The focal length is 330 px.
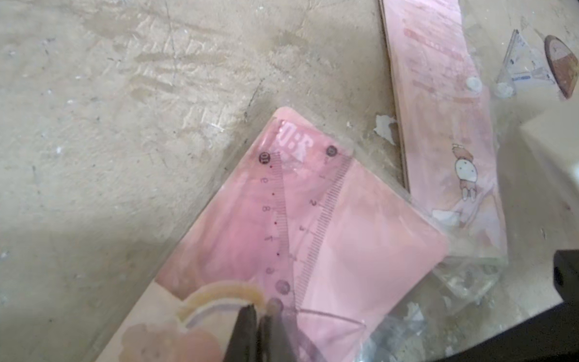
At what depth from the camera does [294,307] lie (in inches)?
4.59

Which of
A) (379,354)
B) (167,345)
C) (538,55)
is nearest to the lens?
(167,345)

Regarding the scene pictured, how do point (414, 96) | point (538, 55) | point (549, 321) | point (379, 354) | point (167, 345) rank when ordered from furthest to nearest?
point (538, 55) > point (414, 96) > point (379, 354) > point (549, 321) > point (167, 345)

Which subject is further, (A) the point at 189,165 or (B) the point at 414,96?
(B) the point at 414,96

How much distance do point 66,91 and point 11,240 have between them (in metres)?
0.048

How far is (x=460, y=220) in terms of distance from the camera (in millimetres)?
194

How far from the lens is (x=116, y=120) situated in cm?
11.2

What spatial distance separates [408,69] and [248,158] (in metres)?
0.129

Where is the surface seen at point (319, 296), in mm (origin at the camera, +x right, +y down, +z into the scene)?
(10, 38, 122)

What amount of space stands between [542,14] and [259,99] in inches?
16.79

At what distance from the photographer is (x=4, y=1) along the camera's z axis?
0.099m

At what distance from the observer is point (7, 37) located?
0.098 meters

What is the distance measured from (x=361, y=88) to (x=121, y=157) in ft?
0.444

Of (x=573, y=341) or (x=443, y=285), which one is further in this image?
(x=443, y=285)

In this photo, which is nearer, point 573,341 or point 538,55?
point 573,341

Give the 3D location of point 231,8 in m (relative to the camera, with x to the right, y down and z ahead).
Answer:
(-0.029, -0.080, 0.151)

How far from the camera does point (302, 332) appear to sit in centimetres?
11.9

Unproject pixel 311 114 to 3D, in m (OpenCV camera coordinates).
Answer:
(0.011, -0.032, 0.164)

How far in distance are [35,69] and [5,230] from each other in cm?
5.1

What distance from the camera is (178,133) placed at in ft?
0.406

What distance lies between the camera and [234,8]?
0.499 ft

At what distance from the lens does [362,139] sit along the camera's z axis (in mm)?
180

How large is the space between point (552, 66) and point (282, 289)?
15.84 inches
